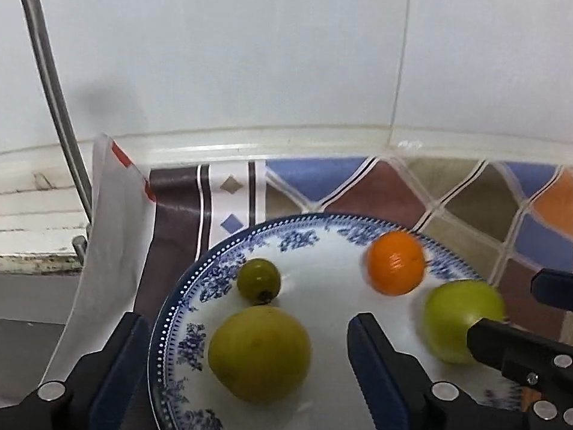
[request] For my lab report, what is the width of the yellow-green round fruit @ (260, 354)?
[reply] 4.6 cm
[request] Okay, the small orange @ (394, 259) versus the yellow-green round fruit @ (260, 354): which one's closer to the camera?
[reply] The yellow-green round fruit
